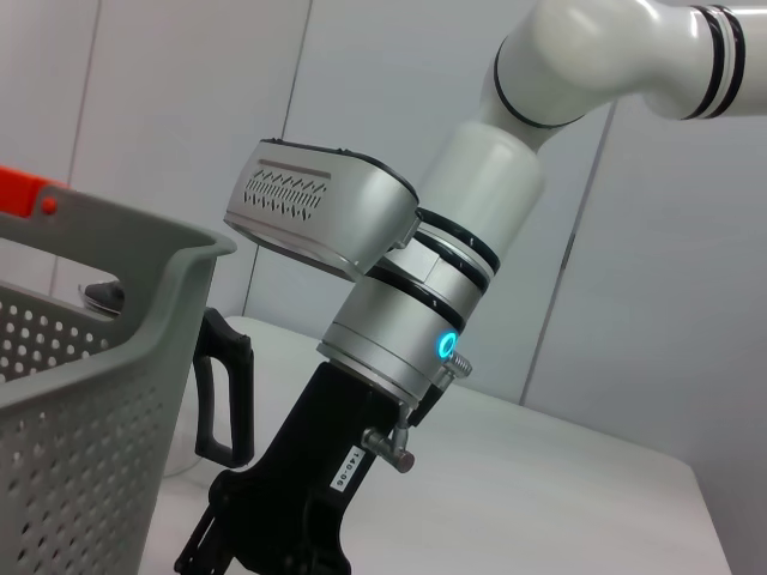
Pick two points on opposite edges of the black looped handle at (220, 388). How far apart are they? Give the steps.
Actual size ≈ 4.0 cm
Endpoints: (198, 388), (253, 388)
Apparent size = 253 - 198 = 55 px
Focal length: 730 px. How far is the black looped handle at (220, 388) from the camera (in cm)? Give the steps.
Distance = focal length × actual size / apparent size = 730 × 4.0 / 55 = 53.1 cm
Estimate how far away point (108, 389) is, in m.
0.28
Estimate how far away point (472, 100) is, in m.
0.90
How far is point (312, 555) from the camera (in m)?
0.33
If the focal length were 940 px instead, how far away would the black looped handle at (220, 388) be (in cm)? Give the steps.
Distance = focal length × actual size / apparent size = 940 × 4.0 / 55 = 68.4 cm
